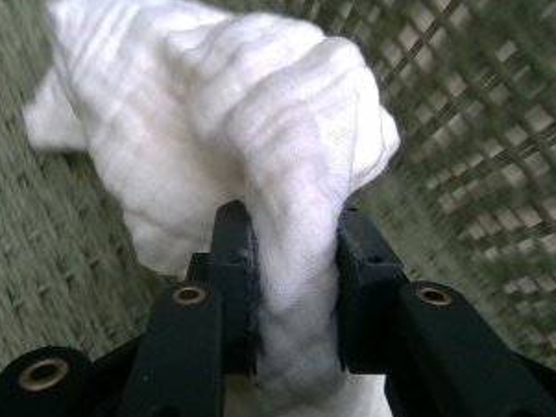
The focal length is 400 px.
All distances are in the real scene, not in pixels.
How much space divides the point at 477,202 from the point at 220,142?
118 millimetres

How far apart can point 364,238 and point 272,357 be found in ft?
0.105

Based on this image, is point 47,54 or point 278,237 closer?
point 278,237

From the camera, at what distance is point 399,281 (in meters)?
0.078

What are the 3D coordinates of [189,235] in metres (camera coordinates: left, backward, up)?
(0.025, -0.113, -0.008)

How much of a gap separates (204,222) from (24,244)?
94 mm

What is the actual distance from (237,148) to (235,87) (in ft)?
0.053

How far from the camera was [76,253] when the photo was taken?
0.518 feet

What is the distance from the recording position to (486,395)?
51mm

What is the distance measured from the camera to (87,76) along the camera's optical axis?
0.374 feet

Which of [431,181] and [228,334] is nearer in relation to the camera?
[228,334]

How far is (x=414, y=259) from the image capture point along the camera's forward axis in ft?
0.596

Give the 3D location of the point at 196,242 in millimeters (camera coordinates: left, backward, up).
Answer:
(23, -113, -10)

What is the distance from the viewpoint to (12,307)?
0.149 metres

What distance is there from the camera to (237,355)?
79 millimetres

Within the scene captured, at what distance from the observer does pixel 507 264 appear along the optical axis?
0.173 m

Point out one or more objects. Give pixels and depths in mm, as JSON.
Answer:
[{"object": "cloth", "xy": [229, 159], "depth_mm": 99}]
